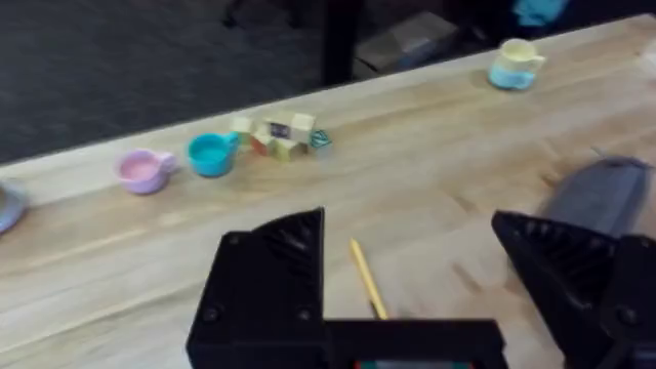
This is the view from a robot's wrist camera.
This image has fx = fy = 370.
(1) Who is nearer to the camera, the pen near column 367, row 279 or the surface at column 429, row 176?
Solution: The pen near column 367, row 279
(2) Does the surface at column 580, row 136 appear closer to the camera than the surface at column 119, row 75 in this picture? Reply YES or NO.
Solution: YES
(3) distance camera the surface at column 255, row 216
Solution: 0.507 m
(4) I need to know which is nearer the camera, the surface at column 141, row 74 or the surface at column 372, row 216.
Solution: The surface at column 372, row 216
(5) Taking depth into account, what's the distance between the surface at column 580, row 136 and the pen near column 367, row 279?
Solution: 0.452 m
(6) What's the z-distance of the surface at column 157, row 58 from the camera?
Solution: 2.054 m
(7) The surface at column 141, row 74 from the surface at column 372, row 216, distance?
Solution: 1.906 m
